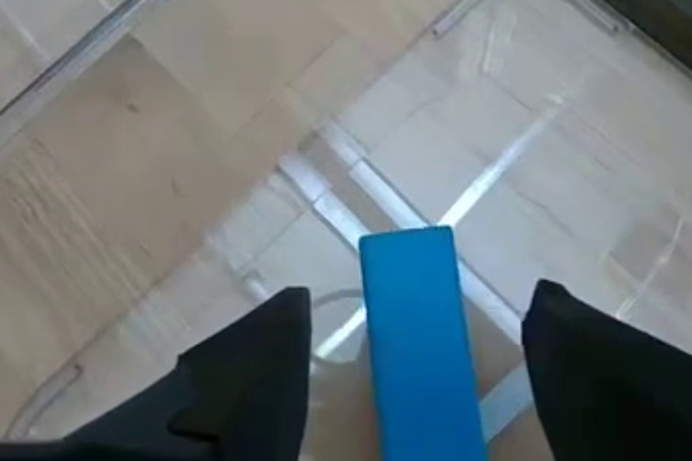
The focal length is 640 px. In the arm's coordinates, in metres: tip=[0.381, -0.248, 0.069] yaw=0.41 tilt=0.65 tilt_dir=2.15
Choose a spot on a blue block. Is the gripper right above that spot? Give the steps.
Blue block: at (432, 444)
Spot straight below the gripper: (432, 328)
Offset right in the picture ~ -0.001 m
Offset up in the picture ~ -0.026 m
Picture right, in the arm's axes = (cos(yaw), sin(yaw)) = (cos(0.41), sin(0.41)) = (0.917, 0.399)
Picture up, in the arm's axes = (-sin(yaw), cos(yaw)) = (-0.399, 0.917)
Move = offset right * picture right + offset up * picture up = -0.001 * (0.917, 0.399) + (-0.026) * (-0.399, 0.917) = (0.009, -0.024) m
Target = tip + move = (0.381, -0.248) + (0.009, -0.024) = (0.390, -0.272) m
Length of the move = sqrt(0.009**2 + (-0.024)**2) = 0.026 m
Lined up (within 0.02 m)? 0.026 >= 0.02, so no
